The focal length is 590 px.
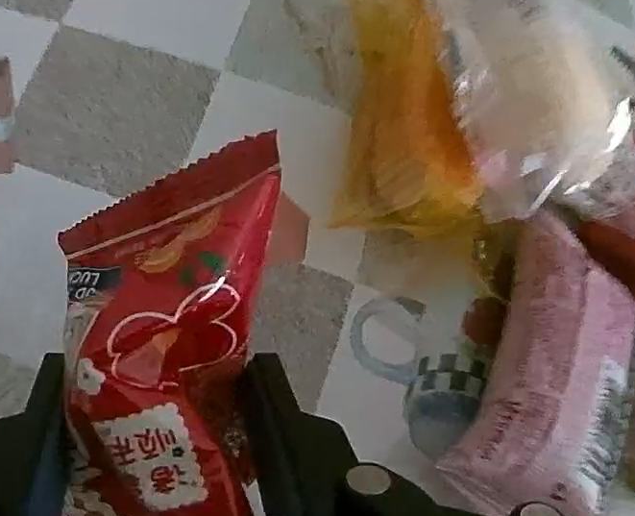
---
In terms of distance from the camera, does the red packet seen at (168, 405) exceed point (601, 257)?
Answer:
No
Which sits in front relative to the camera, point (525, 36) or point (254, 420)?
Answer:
point (254, 420)
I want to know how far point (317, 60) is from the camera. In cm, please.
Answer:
21.7
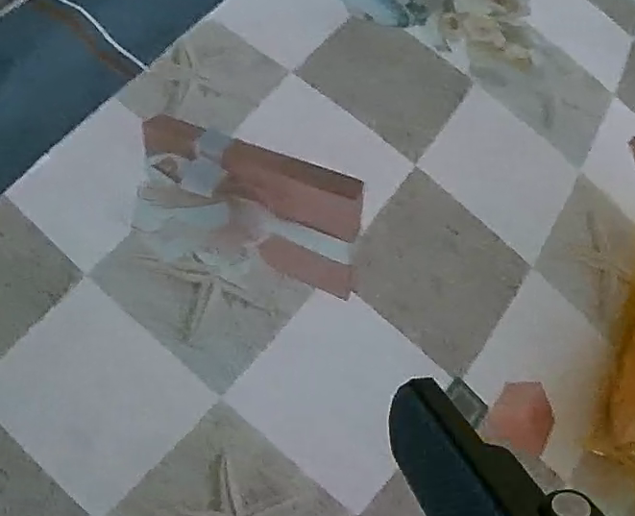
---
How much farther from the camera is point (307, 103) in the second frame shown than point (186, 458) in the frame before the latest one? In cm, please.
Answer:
14.8
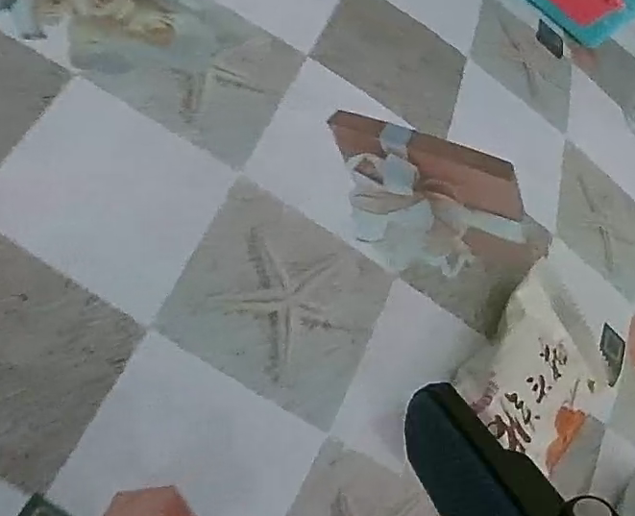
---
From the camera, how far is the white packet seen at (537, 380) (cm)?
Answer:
20.1
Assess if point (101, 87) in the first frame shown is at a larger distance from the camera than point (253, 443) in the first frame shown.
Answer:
Yes
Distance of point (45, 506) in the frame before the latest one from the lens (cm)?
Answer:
17.2
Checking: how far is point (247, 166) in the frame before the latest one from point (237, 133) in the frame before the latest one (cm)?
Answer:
1.5
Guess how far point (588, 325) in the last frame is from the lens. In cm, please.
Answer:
24.6
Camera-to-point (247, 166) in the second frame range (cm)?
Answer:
22.7
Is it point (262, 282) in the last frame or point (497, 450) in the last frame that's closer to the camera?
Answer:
point (497, 450) in the last frame
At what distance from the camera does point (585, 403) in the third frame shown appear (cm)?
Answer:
21.0
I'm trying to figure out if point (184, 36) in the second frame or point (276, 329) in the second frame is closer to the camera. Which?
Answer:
point (276, 329) in the second frame
